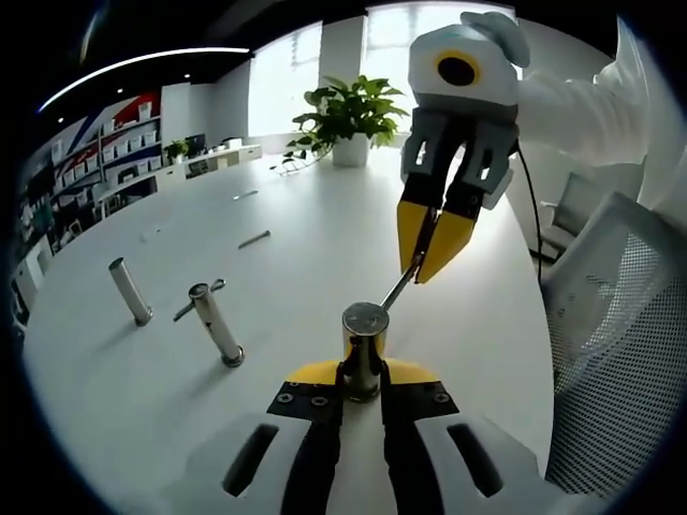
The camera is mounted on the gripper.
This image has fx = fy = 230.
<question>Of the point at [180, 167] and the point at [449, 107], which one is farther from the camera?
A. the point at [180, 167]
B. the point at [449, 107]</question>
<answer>A</answer>
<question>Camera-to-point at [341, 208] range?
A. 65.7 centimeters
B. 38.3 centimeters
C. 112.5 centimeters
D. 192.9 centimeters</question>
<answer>B</answer>
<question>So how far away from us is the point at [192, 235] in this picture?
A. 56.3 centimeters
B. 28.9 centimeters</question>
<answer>B</answer>
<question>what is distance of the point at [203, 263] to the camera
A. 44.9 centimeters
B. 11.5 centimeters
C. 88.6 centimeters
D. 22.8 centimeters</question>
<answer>D</answer>
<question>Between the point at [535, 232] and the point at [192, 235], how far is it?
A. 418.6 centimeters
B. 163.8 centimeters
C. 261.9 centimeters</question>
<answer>C</answer>
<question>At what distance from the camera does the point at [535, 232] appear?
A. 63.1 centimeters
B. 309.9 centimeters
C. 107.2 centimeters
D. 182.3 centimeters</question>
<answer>D</answer>
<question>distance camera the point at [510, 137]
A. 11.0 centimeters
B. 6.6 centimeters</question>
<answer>A</answer>
